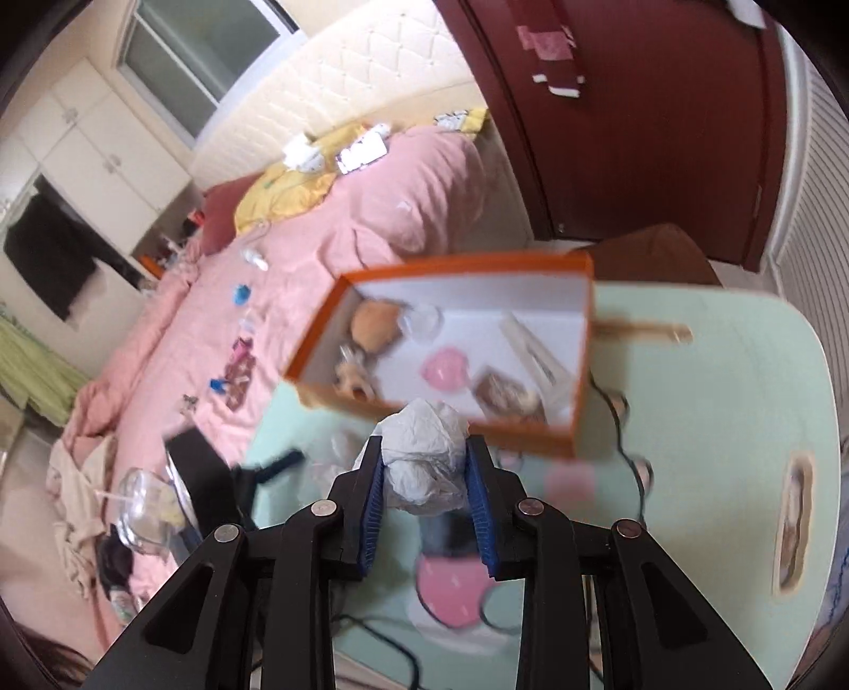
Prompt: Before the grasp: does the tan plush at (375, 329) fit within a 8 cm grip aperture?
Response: yes

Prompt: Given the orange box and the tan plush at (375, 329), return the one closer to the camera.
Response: orange box

